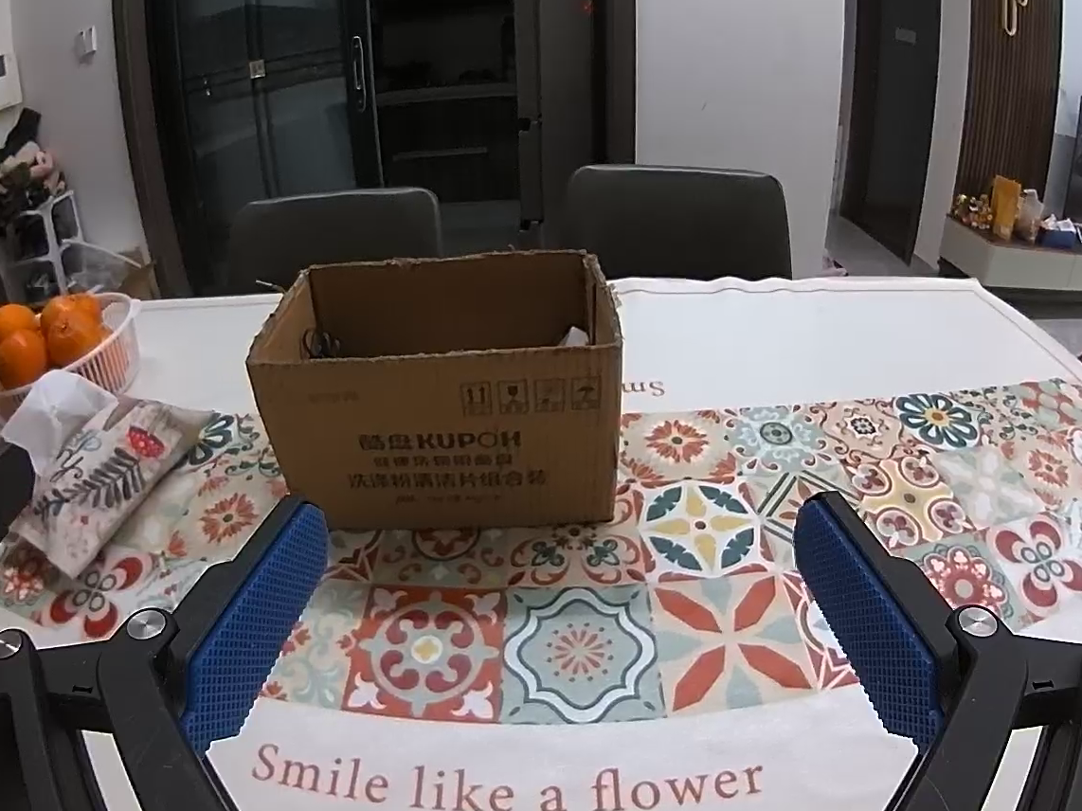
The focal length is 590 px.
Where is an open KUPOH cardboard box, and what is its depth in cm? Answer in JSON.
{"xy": [445, 427], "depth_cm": 34.8}
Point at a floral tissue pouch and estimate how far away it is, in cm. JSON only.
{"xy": [96, 488], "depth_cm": 34.6}
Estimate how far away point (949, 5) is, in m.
2.01
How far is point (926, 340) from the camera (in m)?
0.61
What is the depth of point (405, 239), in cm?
82.3
